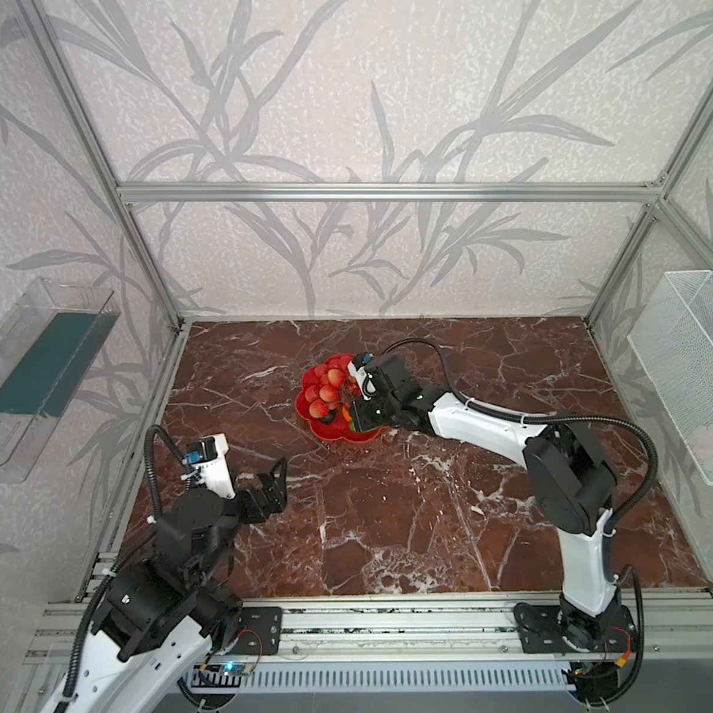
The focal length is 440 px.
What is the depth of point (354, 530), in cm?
87.3
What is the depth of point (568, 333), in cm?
121.7
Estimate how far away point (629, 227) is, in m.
1.06
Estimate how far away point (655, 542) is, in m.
0.86
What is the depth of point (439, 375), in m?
1.12
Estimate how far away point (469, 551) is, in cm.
84.4
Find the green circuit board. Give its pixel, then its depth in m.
(230, 668), 0.720 m
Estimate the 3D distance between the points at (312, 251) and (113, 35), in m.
0.55
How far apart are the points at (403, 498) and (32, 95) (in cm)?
99.7
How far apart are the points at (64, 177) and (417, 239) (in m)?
0.75
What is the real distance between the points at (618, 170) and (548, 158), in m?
0.16
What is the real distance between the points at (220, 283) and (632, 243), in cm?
104.7
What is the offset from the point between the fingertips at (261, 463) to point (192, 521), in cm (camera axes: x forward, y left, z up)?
-22.2, 2.5, -1.2
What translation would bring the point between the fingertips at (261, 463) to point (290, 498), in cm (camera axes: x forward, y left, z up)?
19.6, -1.6, -12.0
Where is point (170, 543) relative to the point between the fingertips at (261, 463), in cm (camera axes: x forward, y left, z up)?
-22.3, 4.9, -3.6
